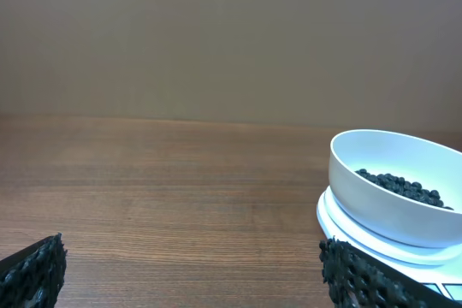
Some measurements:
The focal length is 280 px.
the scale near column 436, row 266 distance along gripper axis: 12.8 cm.
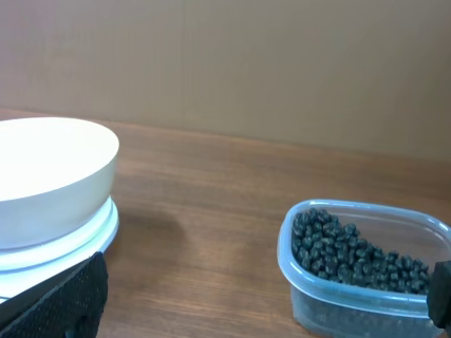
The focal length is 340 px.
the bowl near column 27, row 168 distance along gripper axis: 25.6 cm.
